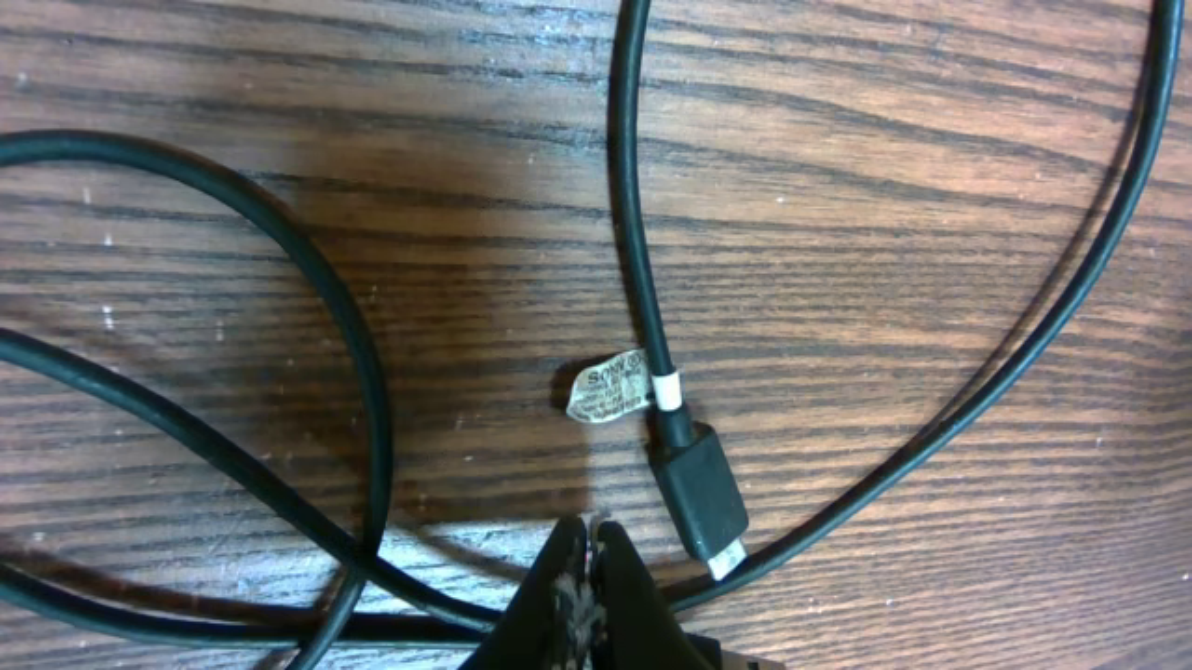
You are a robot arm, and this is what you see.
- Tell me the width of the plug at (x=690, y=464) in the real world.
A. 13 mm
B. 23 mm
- A
